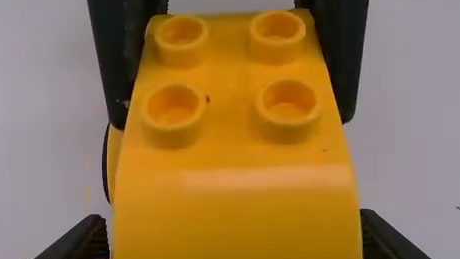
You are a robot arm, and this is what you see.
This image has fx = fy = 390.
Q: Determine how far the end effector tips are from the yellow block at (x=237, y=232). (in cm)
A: about 4.5 centimetres
